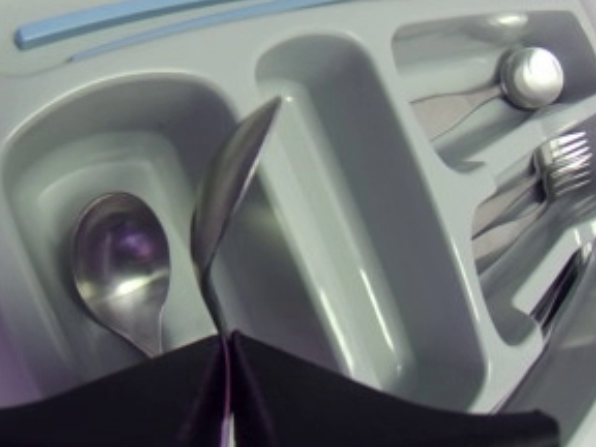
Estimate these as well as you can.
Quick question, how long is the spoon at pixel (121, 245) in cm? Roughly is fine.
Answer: Approximately 4 cm.
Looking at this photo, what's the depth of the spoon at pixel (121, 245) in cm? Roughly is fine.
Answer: Close to 11 cm.
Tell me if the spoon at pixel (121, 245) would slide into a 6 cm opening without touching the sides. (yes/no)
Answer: Yes.
